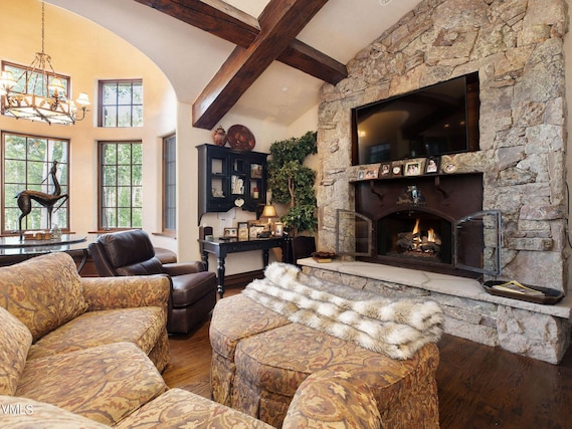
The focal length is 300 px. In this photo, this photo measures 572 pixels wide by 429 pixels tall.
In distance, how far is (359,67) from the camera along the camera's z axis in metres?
3.86

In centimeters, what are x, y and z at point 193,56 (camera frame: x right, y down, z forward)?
(-108, -184, 342)

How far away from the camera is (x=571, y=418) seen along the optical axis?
5.29 ft

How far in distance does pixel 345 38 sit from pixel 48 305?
12.8 feet

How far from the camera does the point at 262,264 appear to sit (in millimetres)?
4707

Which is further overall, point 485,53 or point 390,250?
point 390,250

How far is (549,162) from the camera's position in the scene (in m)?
2.44

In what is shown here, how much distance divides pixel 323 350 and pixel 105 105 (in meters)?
5.73

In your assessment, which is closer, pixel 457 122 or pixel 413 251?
pixel 457 122

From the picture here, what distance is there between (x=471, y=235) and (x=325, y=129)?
7.42 feet

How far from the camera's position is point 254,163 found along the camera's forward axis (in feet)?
14.7

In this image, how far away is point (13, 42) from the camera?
4.52m

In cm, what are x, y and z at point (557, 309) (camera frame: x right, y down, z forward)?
(194, 68, 214)

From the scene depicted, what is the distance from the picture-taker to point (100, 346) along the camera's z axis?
1.43m

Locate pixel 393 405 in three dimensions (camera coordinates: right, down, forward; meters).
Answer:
(0.42, 0.76, 1.17)

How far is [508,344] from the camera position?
2.37 m

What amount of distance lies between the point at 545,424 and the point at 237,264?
3558mm

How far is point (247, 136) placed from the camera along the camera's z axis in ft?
14.5

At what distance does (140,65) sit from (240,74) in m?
2.79

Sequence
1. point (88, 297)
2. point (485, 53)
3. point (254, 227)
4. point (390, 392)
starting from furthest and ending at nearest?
point (254, 227) → point (485, 53) → point (88, 297) → point (390, 392)

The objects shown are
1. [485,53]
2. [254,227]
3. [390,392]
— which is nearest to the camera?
[390,392]

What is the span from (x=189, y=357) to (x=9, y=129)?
15.8ft

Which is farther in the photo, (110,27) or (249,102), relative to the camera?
(249,102)
